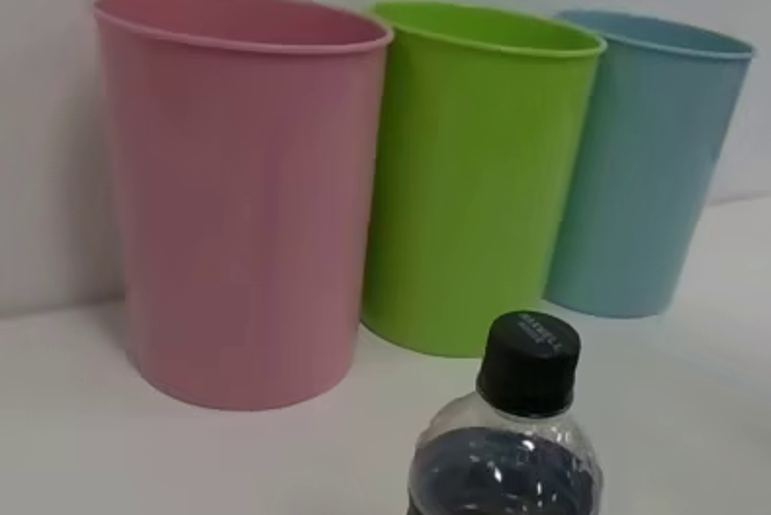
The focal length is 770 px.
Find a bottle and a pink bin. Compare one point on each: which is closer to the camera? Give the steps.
Bottle: pixel (503, 500), depth ≈ 24.8 cm
Pink bin: pixel (243, 165), depth ≈ 40.5 cm
Compare the depths: 24.8 < 40.5
Closer to the camera: bottle
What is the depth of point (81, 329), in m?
0.541
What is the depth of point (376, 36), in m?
0.463
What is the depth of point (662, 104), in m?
0.562
